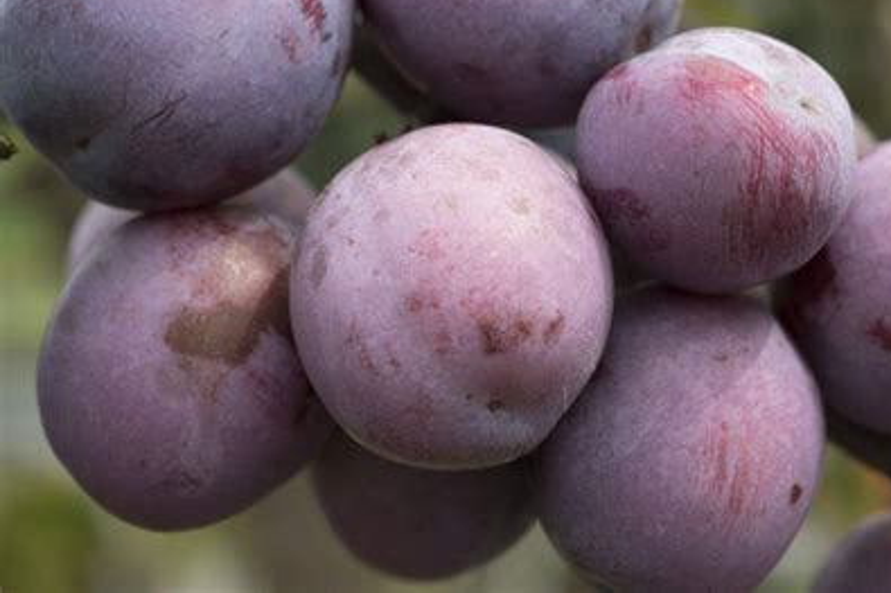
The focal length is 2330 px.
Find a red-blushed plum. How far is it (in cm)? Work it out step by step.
Pixel: (450, 296)
Edges: (427, 463), (477, 129)
Span in the image = √((477 − 427)² + (463 − 129)²) = 338 px
Physical span ≈ 4.5 cm
Distance from the camera = focal length × physical span / span in the image = 2330 × 4.5 / 338 = 31.0 cm
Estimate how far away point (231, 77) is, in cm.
32.8
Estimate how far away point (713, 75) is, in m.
0.323
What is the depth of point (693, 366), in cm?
32.9
